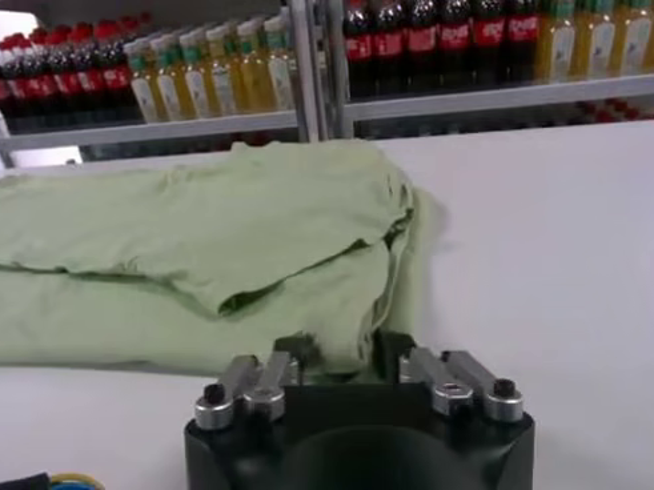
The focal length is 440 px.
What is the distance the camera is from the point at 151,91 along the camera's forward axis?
3.683 feet

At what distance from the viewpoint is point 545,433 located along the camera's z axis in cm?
19.3

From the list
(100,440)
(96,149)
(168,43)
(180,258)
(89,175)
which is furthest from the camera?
(96,149)

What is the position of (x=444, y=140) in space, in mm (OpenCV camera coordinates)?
(140, -124, 525)

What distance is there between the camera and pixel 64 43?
1.144 m

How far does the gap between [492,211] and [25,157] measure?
2301 mm

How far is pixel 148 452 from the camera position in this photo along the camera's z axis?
8.48 inches

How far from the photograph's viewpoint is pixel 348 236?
347 mm

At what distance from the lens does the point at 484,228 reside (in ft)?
1.145

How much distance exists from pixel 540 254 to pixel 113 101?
3.853 feet

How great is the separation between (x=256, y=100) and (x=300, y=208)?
77.9 centimetres

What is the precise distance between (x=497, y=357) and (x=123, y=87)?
1.183 m

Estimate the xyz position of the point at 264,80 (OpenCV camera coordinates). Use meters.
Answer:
(-0.150, -0.396, 1.071)

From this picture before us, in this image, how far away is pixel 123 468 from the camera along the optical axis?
8.27 inches

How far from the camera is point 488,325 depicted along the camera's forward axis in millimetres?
256

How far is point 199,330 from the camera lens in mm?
284

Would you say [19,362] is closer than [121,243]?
Yes

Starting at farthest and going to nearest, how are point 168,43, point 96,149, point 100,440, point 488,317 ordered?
1. point 96,149
2. point 168,43
3. point 488,317
4. point 100,440

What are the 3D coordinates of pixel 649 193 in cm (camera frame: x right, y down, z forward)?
(26.8, -4.3, 36.0)

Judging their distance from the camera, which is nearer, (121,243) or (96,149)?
(121,243)

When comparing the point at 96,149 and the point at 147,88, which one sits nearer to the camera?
the point at 147,88

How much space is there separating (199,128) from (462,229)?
93.5cm

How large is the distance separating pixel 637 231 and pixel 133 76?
3.755 feet
